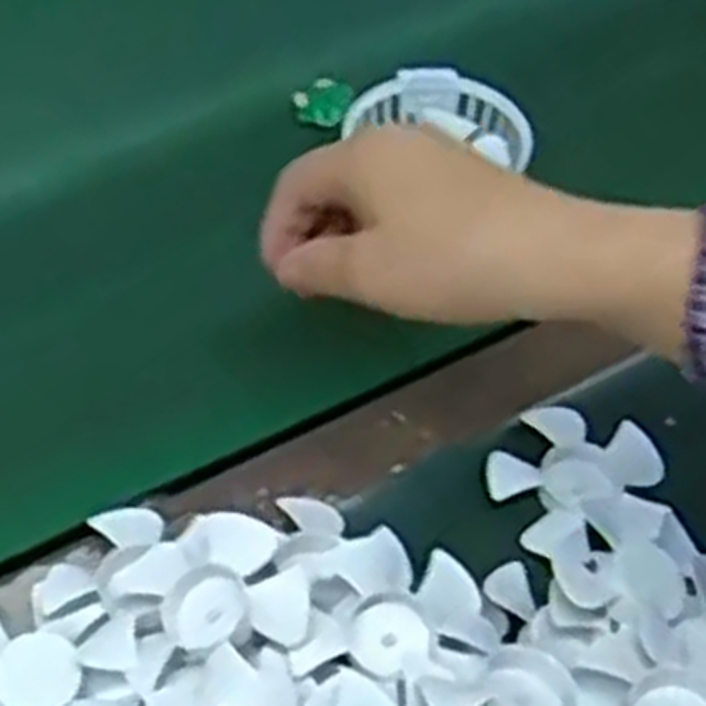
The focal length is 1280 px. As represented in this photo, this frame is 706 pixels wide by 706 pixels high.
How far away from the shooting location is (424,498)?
526 mm

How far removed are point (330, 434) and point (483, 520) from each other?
7.3 centimetres

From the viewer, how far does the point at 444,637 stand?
44.6 cm

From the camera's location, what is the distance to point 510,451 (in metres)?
0.529

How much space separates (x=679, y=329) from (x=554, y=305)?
4.1 cm

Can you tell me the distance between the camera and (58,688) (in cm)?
45.1

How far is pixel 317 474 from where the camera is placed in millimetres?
532

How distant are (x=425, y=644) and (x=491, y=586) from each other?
4.8 centimetres

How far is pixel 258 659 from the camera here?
0.441 meters

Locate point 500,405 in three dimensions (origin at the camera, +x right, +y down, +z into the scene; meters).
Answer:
(0.063, 0.023, 0.548)

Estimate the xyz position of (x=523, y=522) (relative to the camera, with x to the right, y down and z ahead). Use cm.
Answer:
(6.9, 6.9, 52.0)

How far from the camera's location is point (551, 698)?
0.437m

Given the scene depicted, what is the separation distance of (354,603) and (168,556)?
0.072 metres

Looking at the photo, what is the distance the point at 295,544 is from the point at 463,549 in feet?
0.240

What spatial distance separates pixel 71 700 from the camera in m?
0.449

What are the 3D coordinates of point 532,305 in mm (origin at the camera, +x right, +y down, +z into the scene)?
(59, -16, 426)

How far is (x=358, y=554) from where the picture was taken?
0.483 metres

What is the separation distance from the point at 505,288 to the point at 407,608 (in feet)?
0.397
